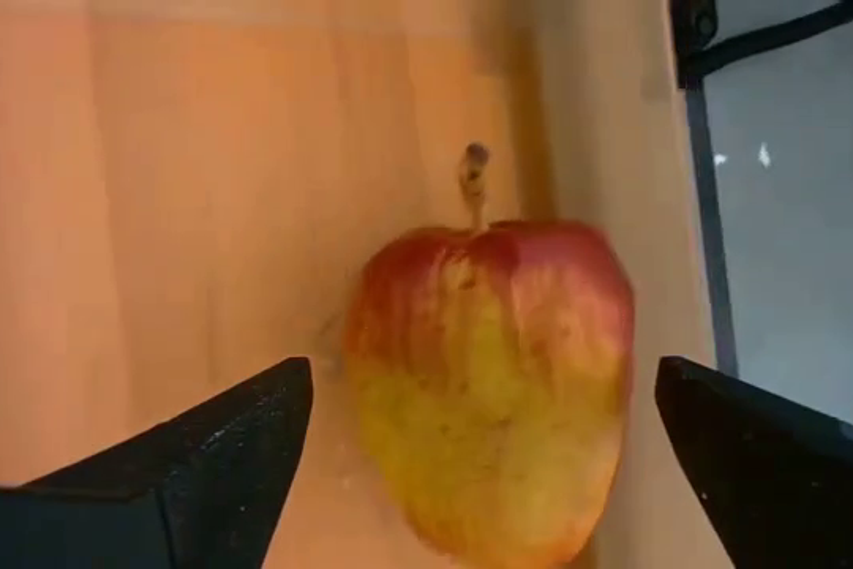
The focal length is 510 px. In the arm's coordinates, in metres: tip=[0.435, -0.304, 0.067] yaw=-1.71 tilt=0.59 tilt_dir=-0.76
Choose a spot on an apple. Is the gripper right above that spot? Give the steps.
Apple: at (493, 388)
Going straight down, the gripper lands at: (490, 374)
Gap right in the picture ≈ -0.002 m
Gap up in the picture ≈ -0.002 m
Picture right, in the arm's axes = (cos(yaw), sin(yaw)) = (cos(-1.71), sin(-1.71)) = (-0.139, -0.990)
Picture up, in the arm's axes = (-sin(yaw), cos(yaw)) = (0.990, -0.139)
Move = gap right × picture right + gap up × picture up = -0.002 × (-0.139, -0.990) + (-0.002) × (0.990, -0.139) = (-0.002, 0.002) m
Goal = tip + move = (0.435, -0.304) + (-0.002, 0.002) = (0.433, -0.302) m
Length of the move = √((-0.002)² + 0.002²) = 0.003 m
Lined up (within 0.02 m)? 0.003 < 0.02, so yes
